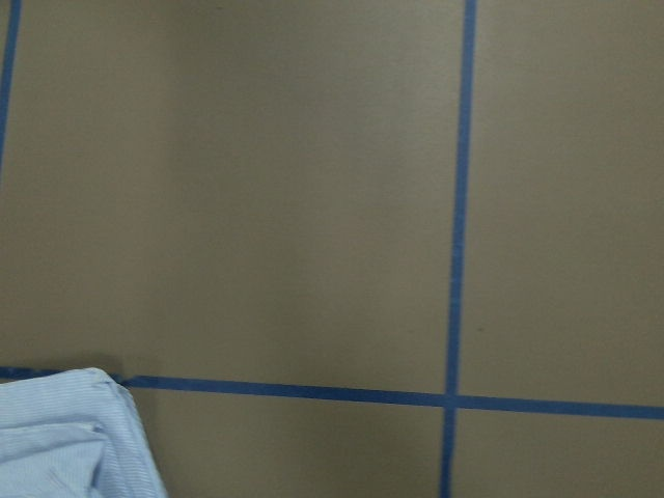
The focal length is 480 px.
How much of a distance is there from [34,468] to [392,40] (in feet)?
1.47

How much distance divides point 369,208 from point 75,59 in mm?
285

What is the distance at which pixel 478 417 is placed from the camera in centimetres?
37.1

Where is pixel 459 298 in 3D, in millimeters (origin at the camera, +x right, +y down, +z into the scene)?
(100, 40, 380)

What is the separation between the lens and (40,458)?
0.37 metres

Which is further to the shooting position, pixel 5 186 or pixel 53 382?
pixel 5 186

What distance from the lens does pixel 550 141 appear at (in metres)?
0.39

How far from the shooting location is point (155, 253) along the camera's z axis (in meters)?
0.39

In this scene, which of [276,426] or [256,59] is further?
[256,59]

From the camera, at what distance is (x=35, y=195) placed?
39.9cm

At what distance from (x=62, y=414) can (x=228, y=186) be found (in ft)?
0.72

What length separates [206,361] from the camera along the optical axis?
1.244ft

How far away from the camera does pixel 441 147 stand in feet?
1.29

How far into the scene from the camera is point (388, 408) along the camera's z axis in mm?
373

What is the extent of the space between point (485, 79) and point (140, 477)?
41.9 centimetres

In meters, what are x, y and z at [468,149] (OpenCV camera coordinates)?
(0.110, -0.080, 0.392)

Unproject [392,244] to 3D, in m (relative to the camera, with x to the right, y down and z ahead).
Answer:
(0.048, -0.002, 0.386)

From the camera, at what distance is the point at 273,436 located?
373mm

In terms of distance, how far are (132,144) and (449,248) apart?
276 mm
